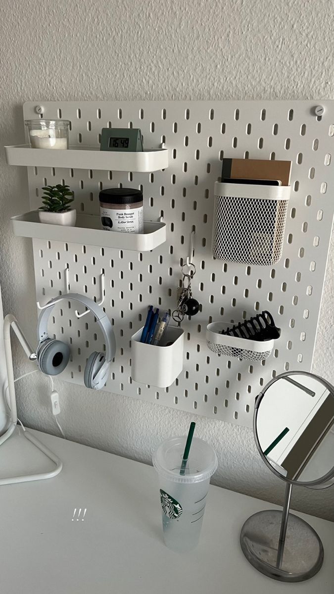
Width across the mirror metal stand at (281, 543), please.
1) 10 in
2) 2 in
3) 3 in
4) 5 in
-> 4
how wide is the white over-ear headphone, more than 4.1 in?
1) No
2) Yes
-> 2
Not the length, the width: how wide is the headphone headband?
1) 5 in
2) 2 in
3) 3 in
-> 1
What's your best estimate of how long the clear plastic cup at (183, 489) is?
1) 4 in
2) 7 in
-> 2
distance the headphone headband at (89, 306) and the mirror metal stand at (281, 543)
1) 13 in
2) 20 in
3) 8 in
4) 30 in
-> 2
